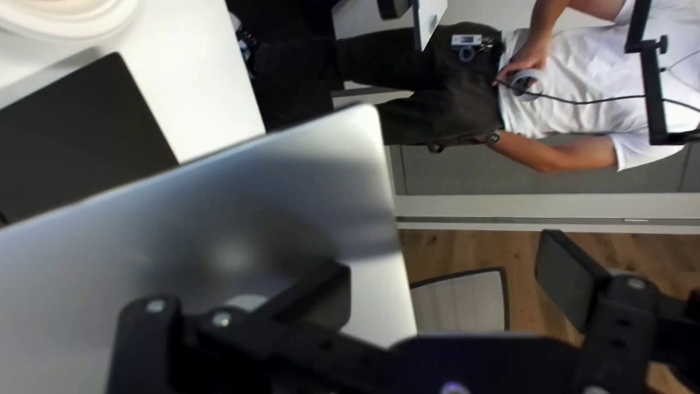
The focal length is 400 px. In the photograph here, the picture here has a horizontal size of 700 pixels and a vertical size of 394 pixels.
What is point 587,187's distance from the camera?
2.23m

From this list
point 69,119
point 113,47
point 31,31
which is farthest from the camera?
point 113,47

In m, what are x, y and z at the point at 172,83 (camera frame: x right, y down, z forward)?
(-0.134, -0.085, 0.298)

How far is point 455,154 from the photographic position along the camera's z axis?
234.1 cm

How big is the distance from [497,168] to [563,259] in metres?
2.31

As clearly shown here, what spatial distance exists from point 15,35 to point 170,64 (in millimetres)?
104

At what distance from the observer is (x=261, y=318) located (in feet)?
0.33

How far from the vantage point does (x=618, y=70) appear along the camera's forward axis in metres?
1.06

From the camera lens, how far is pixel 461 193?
96.64 inches

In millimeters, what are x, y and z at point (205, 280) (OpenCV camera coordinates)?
(-48, 27, 130)

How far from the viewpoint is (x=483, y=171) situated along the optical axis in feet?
7.69

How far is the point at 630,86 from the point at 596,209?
1.44 meters

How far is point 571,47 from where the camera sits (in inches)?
44.08

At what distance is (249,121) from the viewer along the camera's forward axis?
0.39 meters

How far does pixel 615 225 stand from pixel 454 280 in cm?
171.7

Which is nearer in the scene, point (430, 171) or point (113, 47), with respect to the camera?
point (113, 47)

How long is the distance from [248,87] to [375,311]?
304mm

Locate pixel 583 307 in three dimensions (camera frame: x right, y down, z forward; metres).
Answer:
(0.073, 0.035, 0.128)

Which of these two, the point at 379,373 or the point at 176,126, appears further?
the point at 176,126

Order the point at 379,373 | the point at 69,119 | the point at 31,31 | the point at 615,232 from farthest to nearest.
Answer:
the point at 615,232, the point at 69,119, the point at 31,31, the point at 379,373

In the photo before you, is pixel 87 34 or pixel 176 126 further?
pixel 176 126

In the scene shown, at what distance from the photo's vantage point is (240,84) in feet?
1.24

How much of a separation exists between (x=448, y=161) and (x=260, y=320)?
7.742 feet
